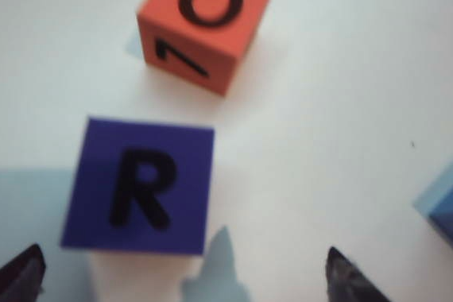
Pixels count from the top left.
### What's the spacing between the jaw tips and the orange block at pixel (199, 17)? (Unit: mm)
~108 mm

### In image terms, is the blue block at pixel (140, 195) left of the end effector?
yes

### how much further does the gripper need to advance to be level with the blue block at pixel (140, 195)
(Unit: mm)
~37 mm

